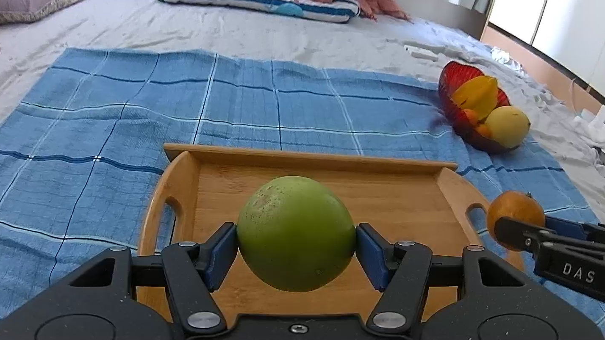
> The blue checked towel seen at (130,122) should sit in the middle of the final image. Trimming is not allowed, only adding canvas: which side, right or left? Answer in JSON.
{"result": "left"}
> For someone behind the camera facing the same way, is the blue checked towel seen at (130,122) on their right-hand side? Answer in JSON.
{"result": "no"}
